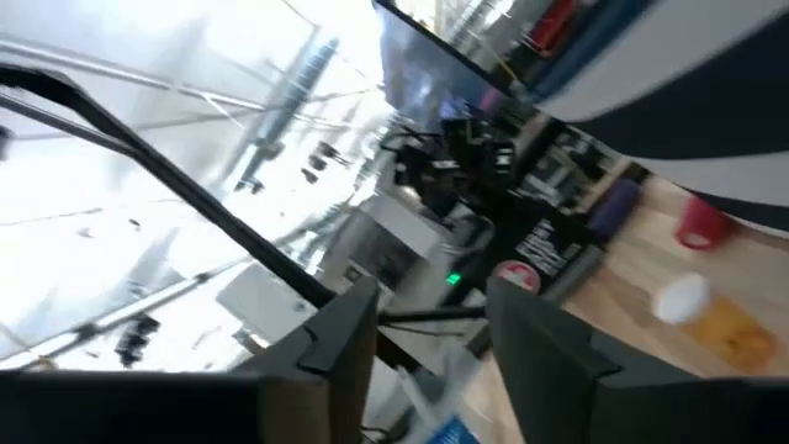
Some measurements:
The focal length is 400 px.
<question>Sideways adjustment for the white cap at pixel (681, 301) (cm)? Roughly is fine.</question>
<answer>The lateral shift required before the jaws line up with the white cap at pixel (681, 301) is 21 centimetres to the right.</answer>
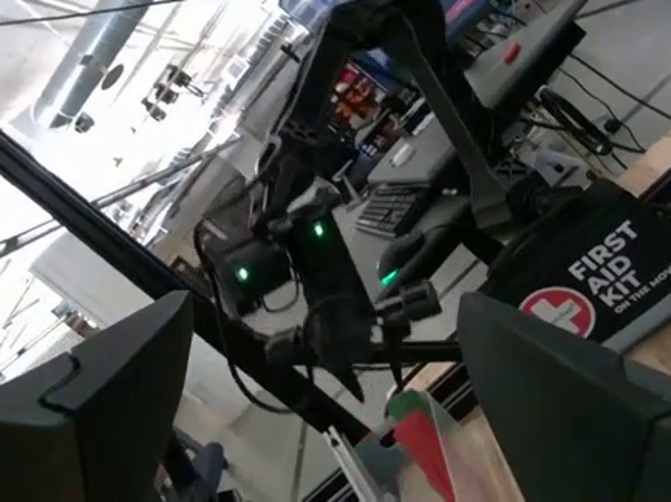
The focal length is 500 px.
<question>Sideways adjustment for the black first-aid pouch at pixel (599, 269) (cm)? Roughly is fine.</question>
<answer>The lateral shift required before the jaws line up with the black first-aid pouch at pixel (599, 269) is 28 centimetres to the right.</answer>
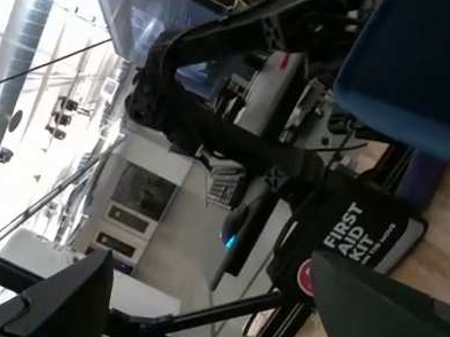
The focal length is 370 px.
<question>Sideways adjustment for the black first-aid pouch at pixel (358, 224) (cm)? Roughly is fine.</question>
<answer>The lateral shift required before the jaws line up with the black first-aid pouch at pixel (358, 224) is 21 centimetres to the right.</answer>
